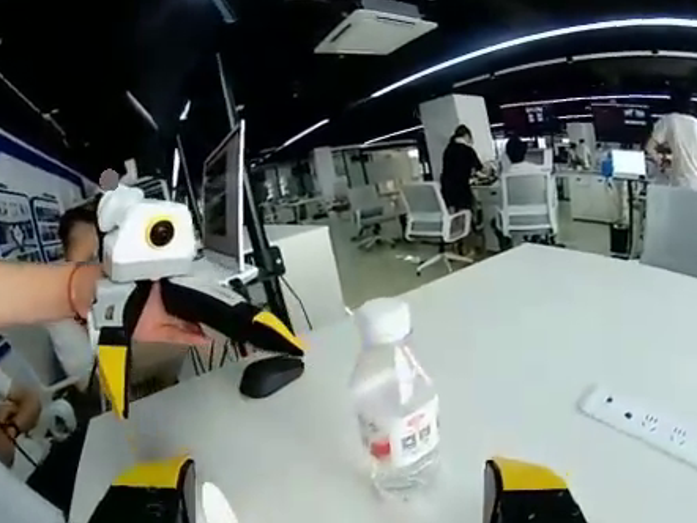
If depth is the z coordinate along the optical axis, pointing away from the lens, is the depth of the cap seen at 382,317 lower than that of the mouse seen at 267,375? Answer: Yes
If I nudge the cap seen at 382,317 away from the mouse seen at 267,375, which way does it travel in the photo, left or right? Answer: Right
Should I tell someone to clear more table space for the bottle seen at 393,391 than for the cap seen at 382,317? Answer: Yes
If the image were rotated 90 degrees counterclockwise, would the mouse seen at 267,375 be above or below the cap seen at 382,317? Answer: Below
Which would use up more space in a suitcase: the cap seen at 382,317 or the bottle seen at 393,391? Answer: The bottle
